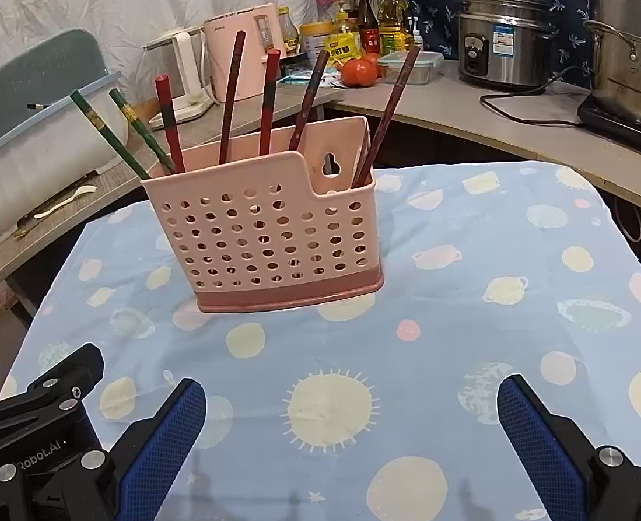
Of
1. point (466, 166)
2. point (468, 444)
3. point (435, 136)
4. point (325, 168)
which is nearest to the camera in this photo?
point (468, 444)

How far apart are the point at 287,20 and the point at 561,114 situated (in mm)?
819

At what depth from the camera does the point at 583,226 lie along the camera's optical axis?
316mm

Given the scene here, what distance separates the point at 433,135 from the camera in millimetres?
719

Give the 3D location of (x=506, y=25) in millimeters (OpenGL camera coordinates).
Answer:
(402, 544, -612)

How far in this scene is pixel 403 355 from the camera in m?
0.27

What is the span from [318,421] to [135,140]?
2.527 feet

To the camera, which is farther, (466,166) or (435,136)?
(435,136)

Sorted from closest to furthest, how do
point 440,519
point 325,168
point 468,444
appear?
1. point 440,519
2. point 468,444
3. point 325,168

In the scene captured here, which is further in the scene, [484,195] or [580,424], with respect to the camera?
[484,195]

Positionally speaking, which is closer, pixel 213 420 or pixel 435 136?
pixel 213 420

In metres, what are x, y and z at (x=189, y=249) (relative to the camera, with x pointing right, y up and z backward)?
(-0.115, 0.011, -0.303)

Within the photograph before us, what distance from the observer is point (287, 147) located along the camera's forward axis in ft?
1.00

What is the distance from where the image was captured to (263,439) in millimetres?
237

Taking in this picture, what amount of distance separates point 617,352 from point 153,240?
1.741ft

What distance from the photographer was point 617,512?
3.8cm

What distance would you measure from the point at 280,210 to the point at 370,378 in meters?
0.14

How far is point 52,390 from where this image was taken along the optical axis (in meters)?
0.10

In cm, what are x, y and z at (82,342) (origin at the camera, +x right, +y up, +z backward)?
(-27.3, -8.7, -34.0)

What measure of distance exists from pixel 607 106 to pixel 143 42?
1.07m

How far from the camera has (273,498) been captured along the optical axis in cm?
20.1

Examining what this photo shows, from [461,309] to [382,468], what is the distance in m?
0.15

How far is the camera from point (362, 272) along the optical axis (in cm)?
32.0
